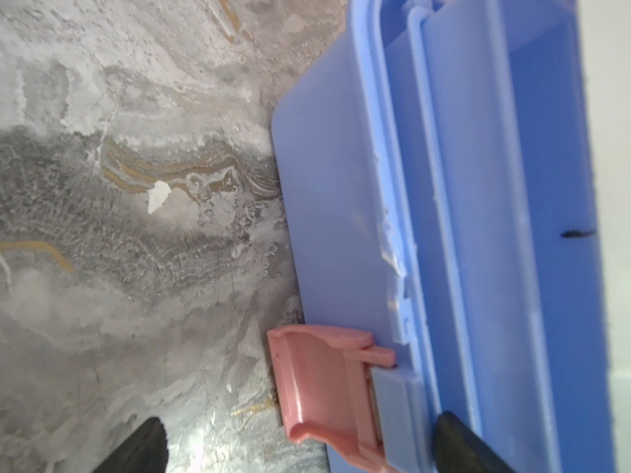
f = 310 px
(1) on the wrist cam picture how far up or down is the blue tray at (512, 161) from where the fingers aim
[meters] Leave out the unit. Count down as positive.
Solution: -0.072
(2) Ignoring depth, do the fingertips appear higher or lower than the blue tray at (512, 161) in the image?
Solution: lower
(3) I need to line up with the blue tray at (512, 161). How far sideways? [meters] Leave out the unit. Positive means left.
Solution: -0.055
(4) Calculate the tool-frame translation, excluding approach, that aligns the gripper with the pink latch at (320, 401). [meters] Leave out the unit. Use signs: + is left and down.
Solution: (-0.010, 0.025)
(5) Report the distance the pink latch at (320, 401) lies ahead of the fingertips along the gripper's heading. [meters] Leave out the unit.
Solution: 0.031
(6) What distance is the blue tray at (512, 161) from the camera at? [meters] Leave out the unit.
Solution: 0.079
